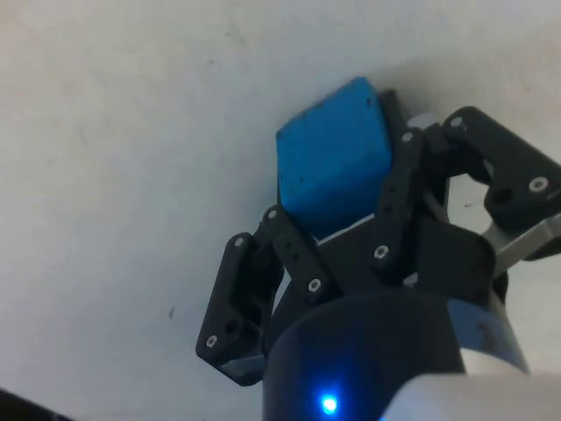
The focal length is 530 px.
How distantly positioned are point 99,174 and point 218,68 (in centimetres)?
9.8

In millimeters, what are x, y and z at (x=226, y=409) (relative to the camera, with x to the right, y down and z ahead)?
(-56, 190, 538)

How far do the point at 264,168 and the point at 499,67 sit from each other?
122 millimetres

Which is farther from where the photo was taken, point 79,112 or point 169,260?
point 169,260

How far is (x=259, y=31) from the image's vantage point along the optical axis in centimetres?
22.3

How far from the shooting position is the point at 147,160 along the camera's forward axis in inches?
11.04

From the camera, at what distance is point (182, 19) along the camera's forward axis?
0.22 m

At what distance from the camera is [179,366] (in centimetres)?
46.7

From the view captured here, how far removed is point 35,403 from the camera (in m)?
0.53

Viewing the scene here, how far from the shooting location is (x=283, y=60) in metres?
0.23

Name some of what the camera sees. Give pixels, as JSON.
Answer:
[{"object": "cube", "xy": [333, 158]}]

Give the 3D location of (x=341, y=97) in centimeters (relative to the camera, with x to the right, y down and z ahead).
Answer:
(2.6, -5.4, 23.7)

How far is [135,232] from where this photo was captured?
327 mm

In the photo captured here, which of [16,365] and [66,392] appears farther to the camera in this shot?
[66,392]

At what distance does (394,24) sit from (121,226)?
19.5cm

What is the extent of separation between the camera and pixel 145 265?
35.3cm

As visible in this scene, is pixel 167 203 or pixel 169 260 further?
pixel 169 260

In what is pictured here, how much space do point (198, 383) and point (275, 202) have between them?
26.0 centimetres
